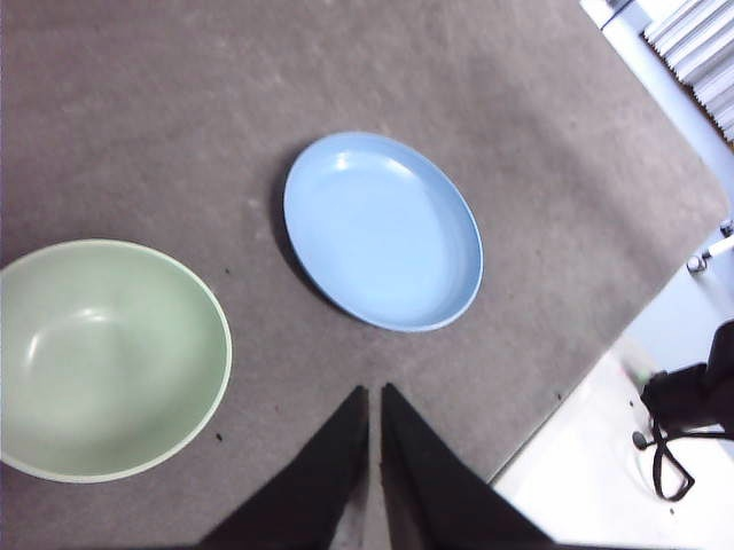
From the end effector fingertips to the bowl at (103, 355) it is 27.9 cm.
For the fingers to line up with the plate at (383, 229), the hand should shift 0.7 cm to the right.
